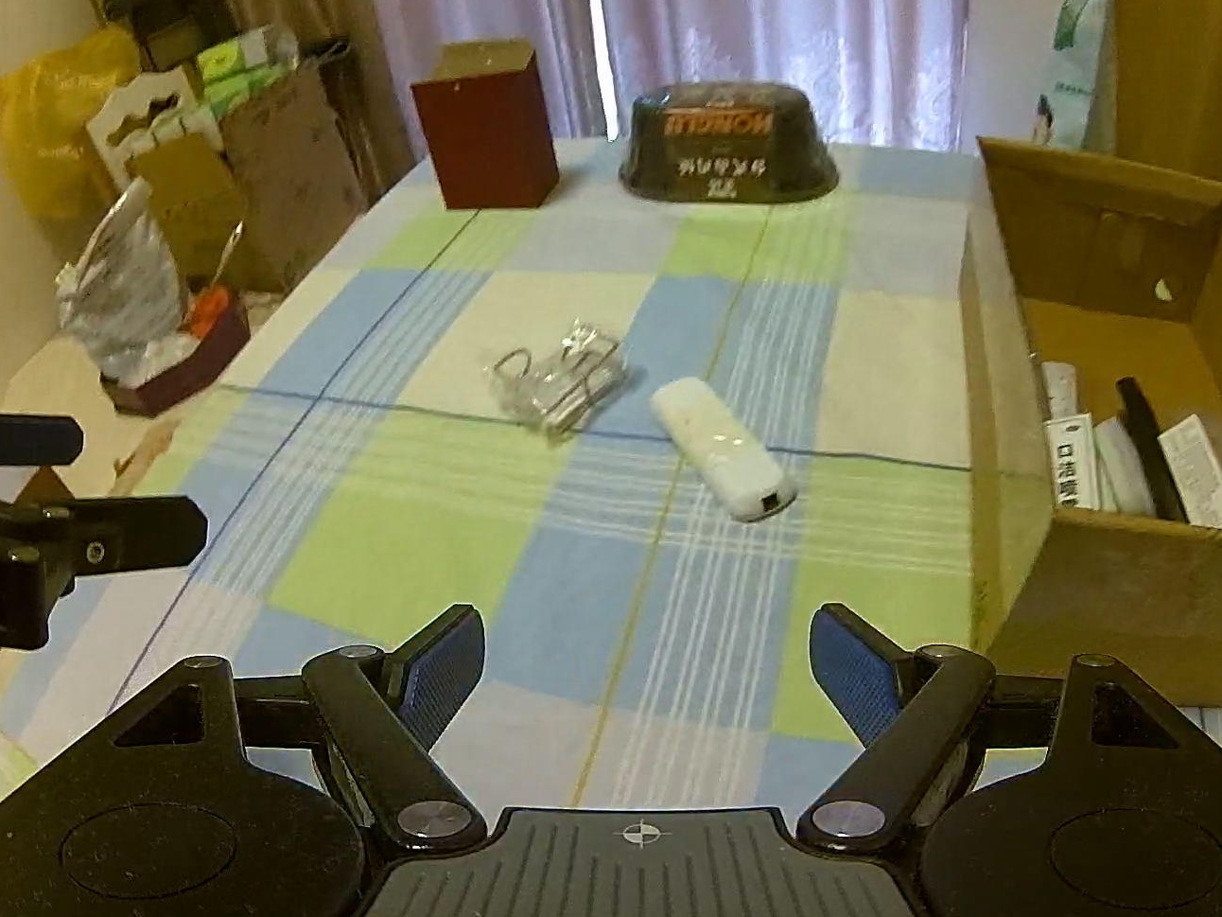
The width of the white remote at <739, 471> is 1.4 inches.
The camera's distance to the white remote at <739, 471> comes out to 15.1 inches.
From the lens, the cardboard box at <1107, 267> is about 17.0 inches away.
